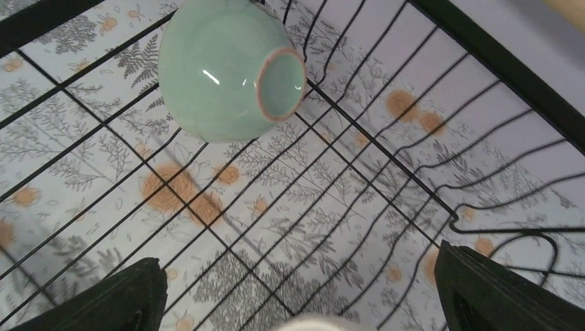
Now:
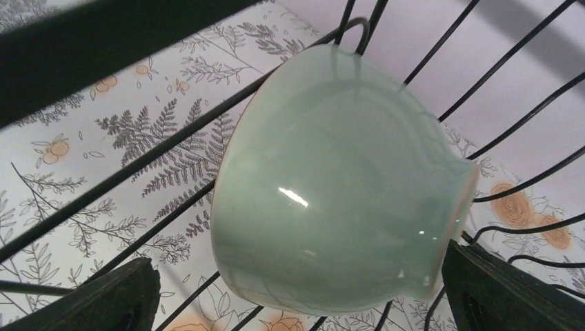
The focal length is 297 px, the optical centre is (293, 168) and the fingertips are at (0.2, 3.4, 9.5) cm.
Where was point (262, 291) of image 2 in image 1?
[192, 125]
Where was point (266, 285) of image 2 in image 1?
[195, 122]
